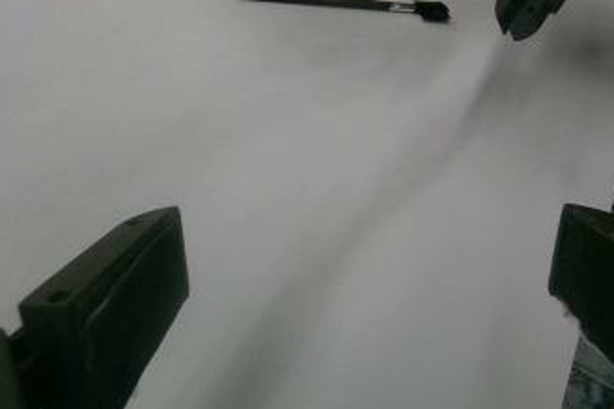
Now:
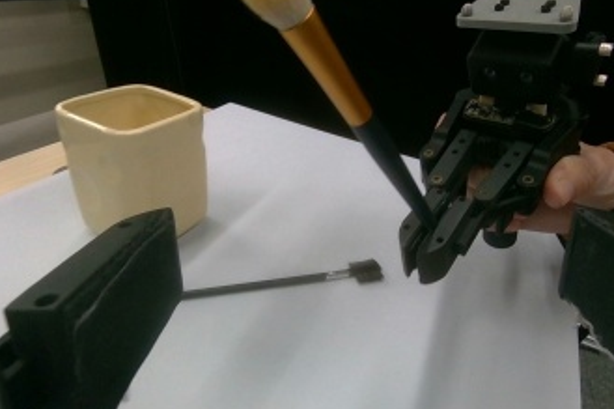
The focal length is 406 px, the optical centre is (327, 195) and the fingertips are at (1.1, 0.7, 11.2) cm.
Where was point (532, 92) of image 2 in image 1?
out of view
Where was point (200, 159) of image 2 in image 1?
out of view
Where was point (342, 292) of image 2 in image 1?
[405, 27]
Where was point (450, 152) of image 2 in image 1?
out of view
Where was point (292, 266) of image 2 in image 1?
out of view
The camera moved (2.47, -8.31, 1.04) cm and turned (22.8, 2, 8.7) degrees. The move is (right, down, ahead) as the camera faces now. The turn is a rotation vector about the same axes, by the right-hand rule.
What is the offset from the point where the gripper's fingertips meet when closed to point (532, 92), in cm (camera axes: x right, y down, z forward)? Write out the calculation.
Match in image 1: out of view, so can't triangulate
Depth ~ 20.5 cm
Right of the camera ~ 10.5 cm
Down from the camera ~ -5.3 cm
From the fingertips = (right, down, depth) - fingertips = (10.5, -5.3, 20.5) - (1.1, 0.7, 11.2) = (9.4, -6.0, 9.3) cm
Between the fingers? no
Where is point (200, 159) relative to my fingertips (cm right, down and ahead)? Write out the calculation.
Match in image 1: out of view, so can't triangulate
Depth ~ 33.0 cm
Right of the camera = (x - centre x) * depth / focal length = (200 - 327) * 33.0 / 406 = -10.3 cm
Down from the camera = (y - centre y) * depth / focal length = (159 - 195) * 33.0 / 406 = -2.9 cm
From the fingertips = (right, down, depth) - fingertips = (-10.3, -2.9, 33.0) - (1.1, 0.7, 11.2) = (-11.4, -3.6, 21.8) cm
Between the fingers? no
